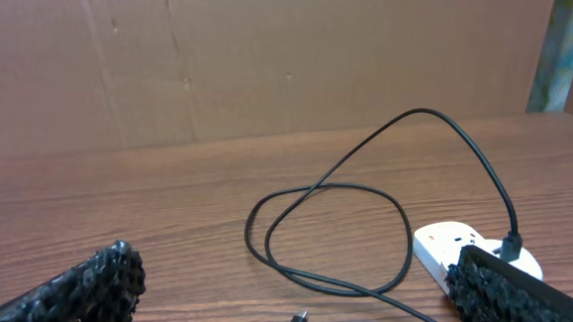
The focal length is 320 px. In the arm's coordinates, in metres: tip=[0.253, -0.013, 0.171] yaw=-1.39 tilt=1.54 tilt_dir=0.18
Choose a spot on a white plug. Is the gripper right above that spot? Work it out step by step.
White plug: pixel (439, 241)
Going straight down, the gripper lands: below the picture
Offset right in the picture ≈ 0.123 m
Offset up in the picture ≈ 0.171 m
Picture right, in the arm's axes = (cos(yaw), sin(yaw)) = (cos(-1.39), sin(-1.39)) = (0.180, -0.984)
Picture up, in the arm's axes = (-sin(yaw), cos(yaw)) = (0.984, 0.180)
Move = offset right * picture right + offset up * picture up = 0.123 * (0.180, -0.984) + 0.171 * (0.984, 0.180) = (0.190, -0.090) m
New position = tip + move = (0.253, -0.013) + (0.190, -0.090) = (0.443, -0.103) m
Distance to move = sqrt(0.190^2 + (-0.090)^2) = 0.210 m
Lined up (within 0.02 m)? 0.210 >= 0.02, so no
